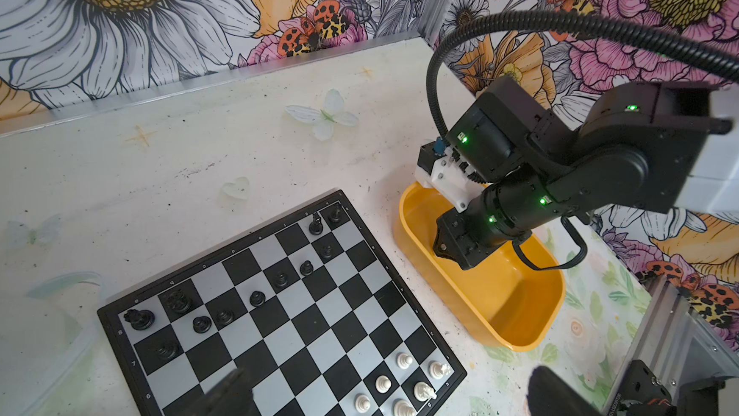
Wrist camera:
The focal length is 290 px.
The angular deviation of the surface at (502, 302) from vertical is 88 degrees.
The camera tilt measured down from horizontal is 57 degrees.
